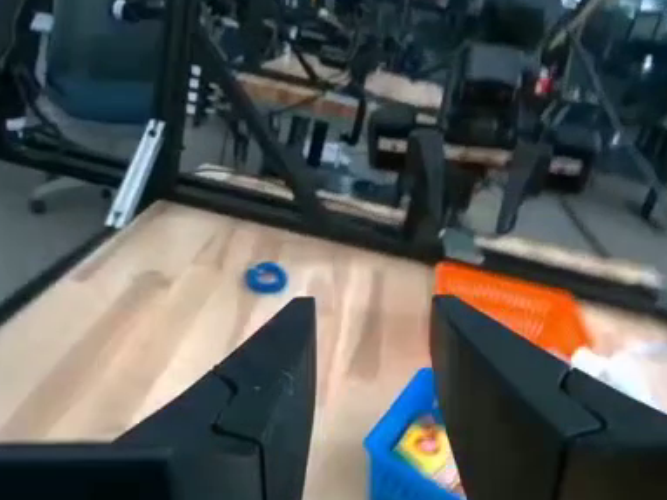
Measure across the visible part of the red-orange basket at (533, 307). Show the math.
Real size ≈ 16.6 cm
Edges: (444, 263), (589, 338)
Size in the image = sqrt((589 - 444)^2 + (338 - 263)^2) = 163 px
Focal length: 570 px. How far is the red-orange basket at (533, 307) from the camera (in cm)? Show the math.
Distance from the camera = focal length * real size / size in the image = 570 * 16.6 / 163 = 58.0 cm
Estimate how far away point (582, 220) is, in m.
3.887
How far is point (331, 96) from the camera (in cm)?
162.1
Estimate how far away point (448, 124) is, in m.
0.482
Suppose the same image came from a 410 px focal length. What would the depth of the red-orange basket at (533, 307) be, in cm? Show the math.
Distance from the camera = focal length * real size / size in the image = 410 * 16.6 / 163 = 41.8 cm
